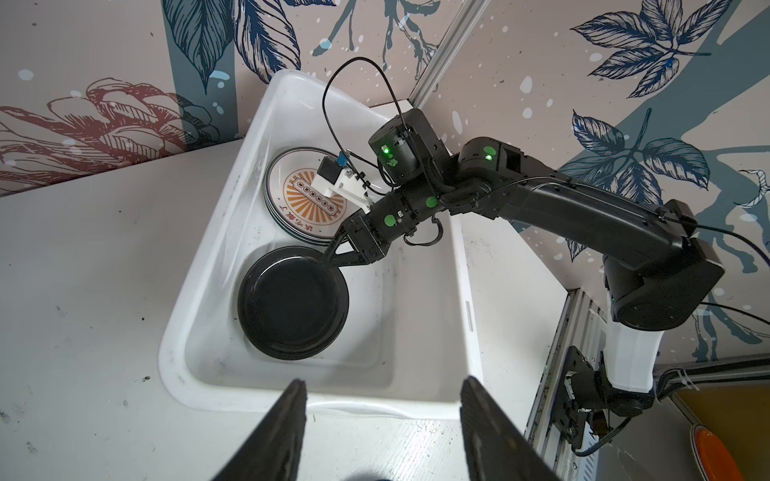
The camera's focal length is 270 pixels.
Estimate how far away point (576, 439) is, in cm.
51.9
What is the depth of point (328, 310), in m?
0.409
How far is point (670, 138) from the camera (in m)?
0.540
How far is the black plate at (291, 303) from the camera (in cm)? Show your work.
Actual size ≈ 15.1 cm
Opposite edges: (252, 265), (332, 341)
Apparent size = √((332 - 252)² + (341 - 265)²) = 110 px
Distance from the camera = focal length × actual size / apparent size = 270 × 15.1 / 110 = 37.1 cm
